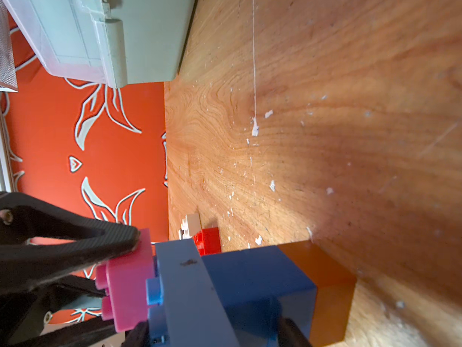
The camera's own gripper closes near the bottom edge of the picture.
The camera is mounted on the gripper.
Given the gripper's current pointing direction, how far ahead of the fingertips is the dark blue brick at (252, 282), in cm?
1.1 centimetres

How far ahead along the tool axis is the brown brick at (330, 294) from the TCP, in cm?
1.0 centimetres

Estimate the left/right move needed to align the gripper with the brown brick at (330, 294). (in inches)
1.8 inches right

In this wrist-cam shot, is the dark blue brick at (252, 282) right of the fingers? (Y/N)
Y

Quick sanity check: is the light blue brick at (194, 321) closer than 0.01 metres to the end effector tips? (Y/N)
N

